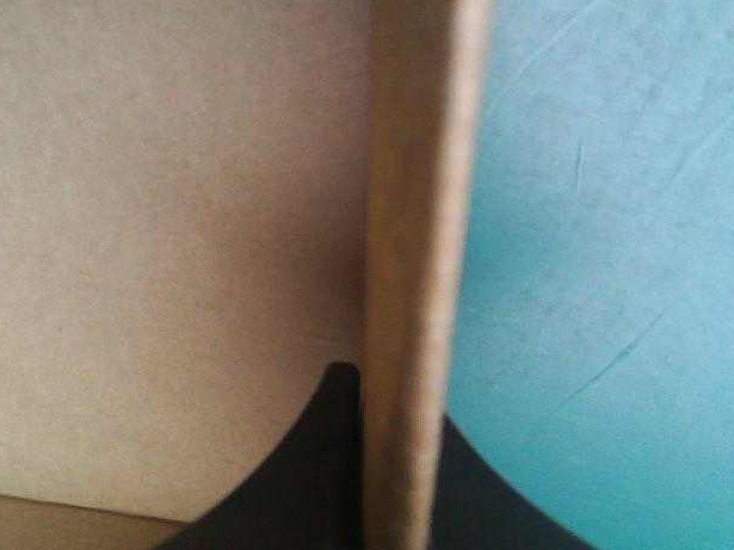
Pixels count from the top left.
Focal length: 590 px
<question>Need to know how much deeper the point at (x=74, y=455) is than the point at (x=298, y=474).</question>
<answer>10.0 centimetres</answer>
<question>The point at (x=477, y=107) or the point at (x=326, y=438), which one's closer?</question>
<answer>the point at (x=326, y=438)</answer>
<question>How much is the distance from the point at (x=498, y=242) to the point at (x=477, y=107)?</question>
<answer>3.5 centimetres</answer>
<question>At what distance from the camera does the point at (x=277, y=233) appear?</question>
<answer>15.3 centimetres</answer>
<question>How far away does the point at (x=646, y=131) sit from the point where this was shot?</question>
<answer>14.1 centimetres</answer>
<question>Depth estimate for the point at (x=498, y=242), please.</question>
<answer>15.3 centimetres</answer>
